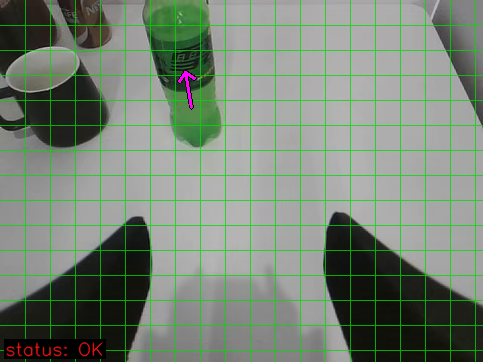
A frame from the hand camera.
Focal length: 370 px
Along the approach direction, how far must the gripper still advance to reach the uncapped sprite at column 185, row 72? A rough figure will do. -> about 26 centimeters
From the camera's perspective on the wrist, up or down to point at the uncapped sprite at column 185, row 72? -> up
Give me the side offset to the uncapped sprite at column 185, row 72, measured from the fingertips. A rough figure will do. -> 5 centimeters to the left
